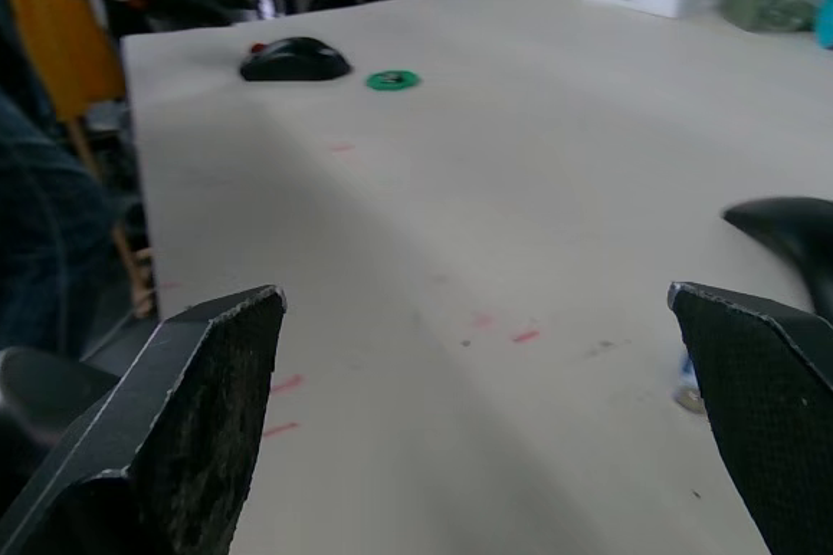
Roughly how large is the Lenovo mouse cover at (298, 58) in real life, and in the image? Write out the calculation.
True span ~ 9.2 cm
Edges: (243, 61), (344, 57)
Span in pixels = sqrt((344 - 243)**2 + (61 - 57)**2) = 101 px
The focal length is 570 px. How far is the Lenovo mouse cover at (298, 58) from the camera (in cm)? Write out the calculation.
Distance from the camera = focal length * true span / span in pixels = 570 * 9.2 / 101 = 51.9 cm
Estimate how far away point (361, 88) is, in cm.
50.9
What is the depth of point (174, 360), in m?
0.066
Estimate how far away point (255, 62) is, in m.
0.515
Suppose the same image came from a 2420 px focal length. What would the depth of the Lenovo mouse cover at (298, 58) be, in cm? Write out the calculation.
Distance from the camera = focal length * true span / span in pixels = 2420 * 9.2 / 101 = 220.4 cm
